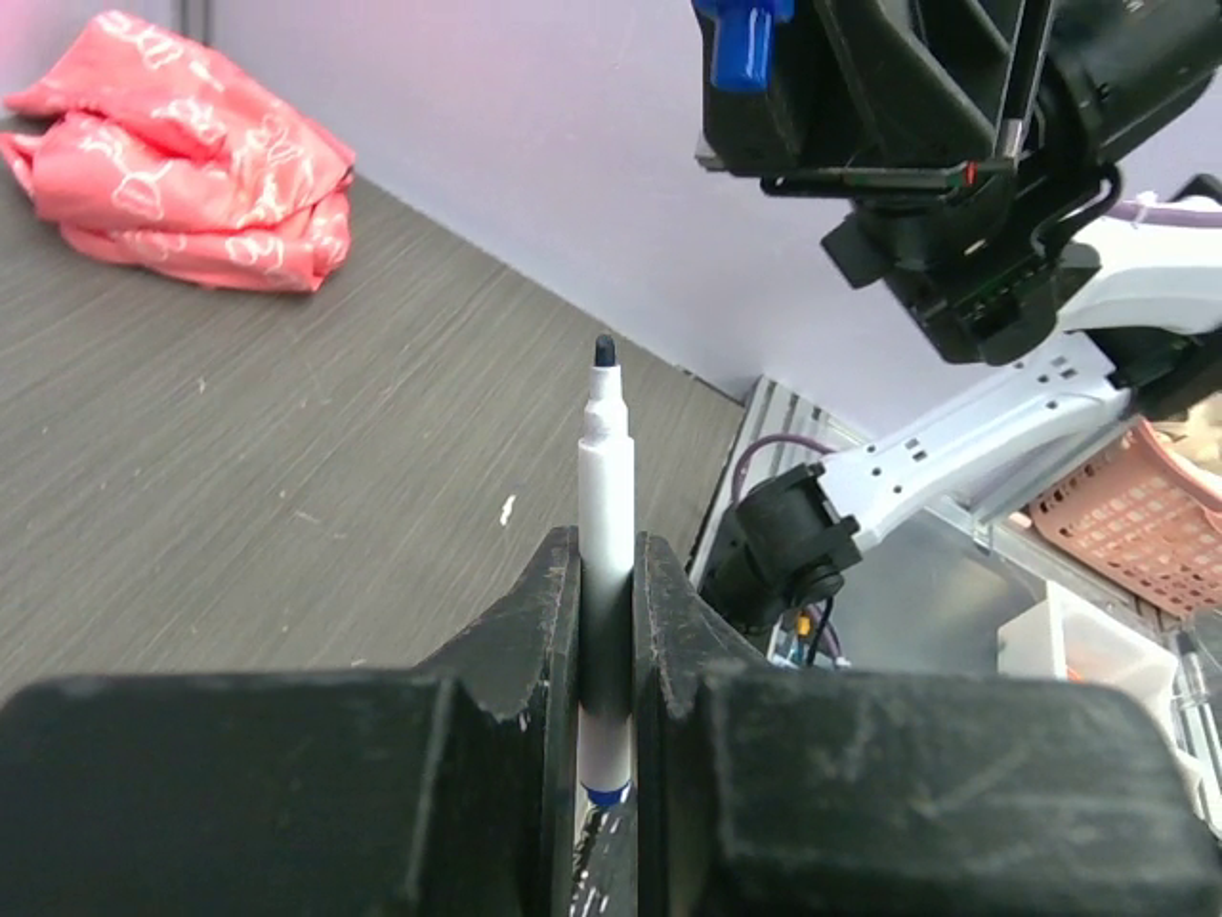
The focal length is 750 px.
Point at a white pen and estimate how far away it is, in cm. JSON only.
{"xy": [604, 449], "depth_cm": 11.7}
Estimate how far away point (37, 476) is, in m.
0.467
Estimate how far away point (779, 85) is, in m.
0.148
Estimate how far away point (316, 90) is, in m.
0.799
